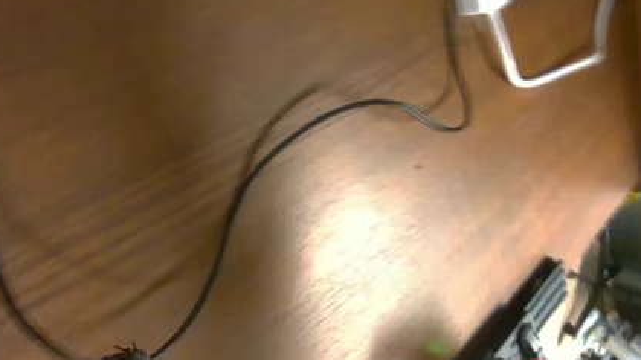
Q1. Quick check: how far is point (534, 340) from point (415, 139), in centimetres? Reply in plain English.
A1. About 30.6cm, straight-line.

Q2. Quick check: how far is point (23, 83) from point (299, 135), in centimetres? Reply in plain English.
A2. About 17.1cm, straight-line.

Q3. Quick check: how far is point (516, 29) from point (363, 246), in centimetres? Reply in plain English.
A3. About 29.6cm, straight-line.

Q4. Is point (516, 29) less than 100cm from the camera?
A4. yes

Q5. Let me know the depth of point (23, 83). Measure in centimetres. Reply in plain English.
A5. It's 27.0cm away.

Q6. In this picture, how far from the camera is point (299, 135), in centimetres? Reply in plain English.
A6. About 37.2cm from the camera.

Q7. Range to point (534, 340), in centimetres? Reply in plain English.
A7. That's 55.9cm.

